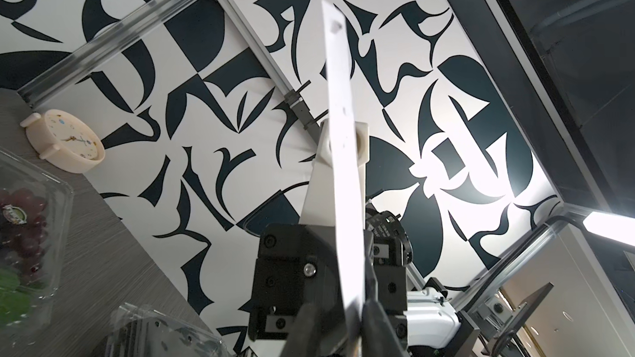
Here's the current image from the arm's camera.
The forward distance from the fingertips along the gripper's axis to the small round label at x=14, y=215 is 20.0 centimetres.
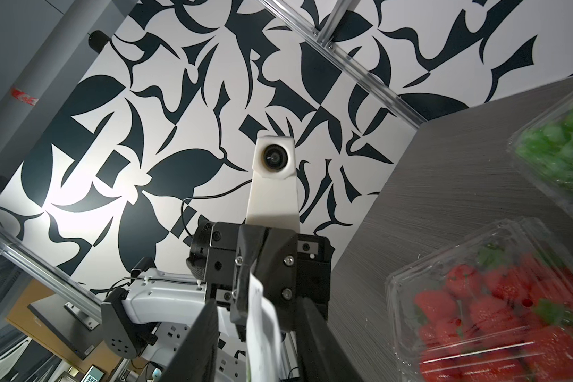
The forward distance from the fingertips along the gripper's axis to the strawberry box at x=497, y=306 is 10.7 centimetres.
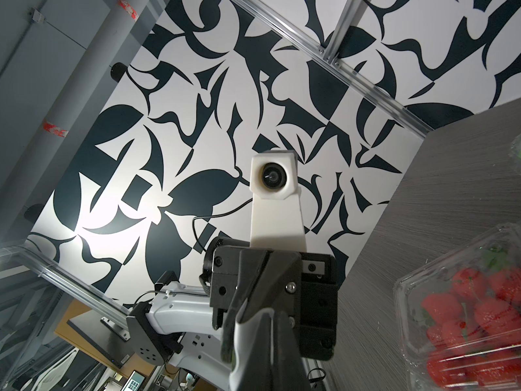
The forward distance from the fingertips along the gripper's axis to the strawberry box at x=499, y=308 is 10.7 centimetres.
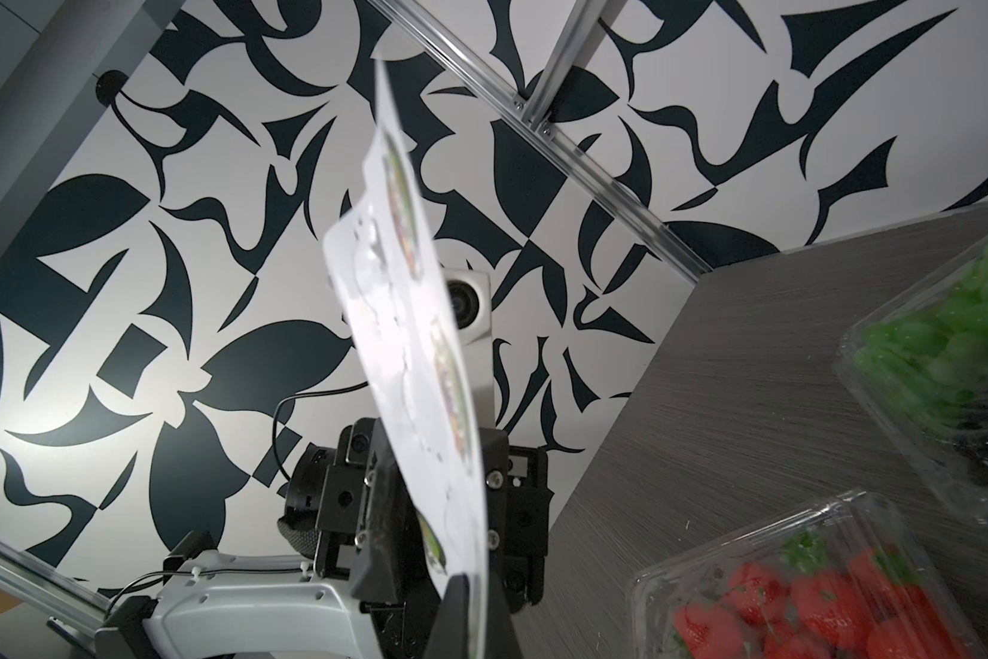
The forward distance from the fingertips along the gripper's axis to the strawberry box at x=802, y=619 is 10.2 centimetres.
